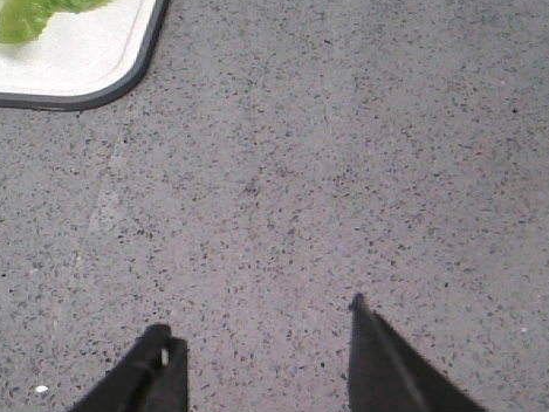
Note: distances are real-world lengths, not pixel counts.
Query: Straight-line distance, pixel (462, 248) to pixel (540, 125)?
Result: Around 10.3 cm.
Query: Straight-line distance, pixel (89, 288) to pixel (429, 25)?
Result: Around 28.2 cm.
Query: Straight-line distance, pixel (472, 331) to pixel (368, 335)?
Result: Around 18.8 cm.
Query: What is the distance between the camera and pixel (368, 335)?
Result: It's about 10.3 cm away.
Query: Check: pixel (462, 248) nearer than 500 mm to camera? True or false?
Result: True
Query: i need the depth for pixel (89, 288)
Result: Estimated at 28.4 cm.
